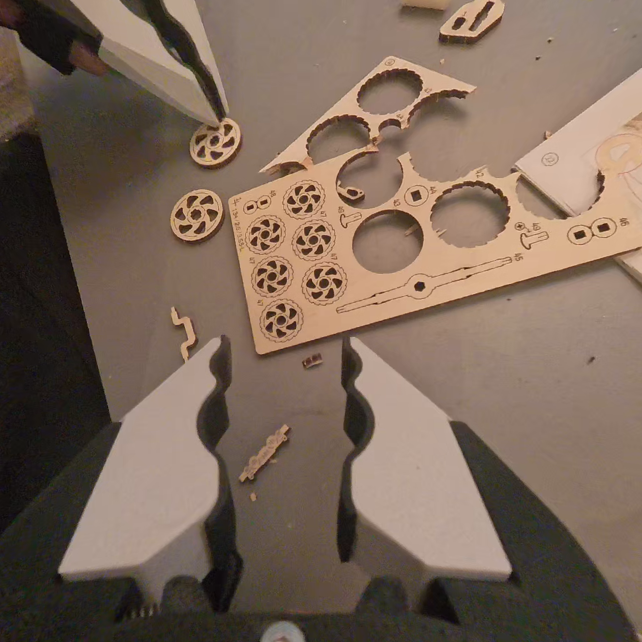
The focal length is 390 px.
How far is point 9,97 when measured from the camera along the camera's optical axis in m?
1.431

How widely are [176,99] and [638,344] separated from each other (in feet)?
0.803

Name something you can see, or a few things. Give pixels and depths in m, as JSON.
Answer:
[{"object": "laser-cut parts sheet", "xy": [376, 287], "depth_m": 0.187}, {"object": "small carved wooden strip", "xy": [265, 453], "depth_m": 0.167}]

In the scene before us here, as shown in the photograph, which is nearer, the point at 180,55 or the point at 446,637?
the point at 446,637

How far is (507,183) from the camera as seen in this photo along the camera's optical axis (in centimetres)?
19.0

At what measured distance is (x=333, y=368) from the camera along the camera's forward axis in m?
0.181

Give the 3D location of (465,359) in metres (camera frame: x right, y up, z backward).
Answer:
(0.061, -0.019, -0.173)

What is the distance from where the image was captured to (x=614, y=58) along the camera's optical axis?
8.37 inches

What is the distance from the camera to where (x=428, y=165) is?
0.211 m

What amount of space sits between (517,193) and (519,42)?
8.5 cm

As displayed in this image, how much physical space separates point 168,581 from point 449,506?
0.051 m

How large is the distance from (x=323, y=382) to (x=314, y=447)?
0.099ft

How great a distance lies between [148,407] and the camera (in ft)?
0.296

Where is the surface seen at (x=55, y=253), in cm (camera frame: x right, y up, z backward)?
(-16.8, 4.0, -24.1)

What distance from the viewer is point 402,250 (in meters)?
0.197

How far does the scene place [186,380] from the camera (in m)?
0.101
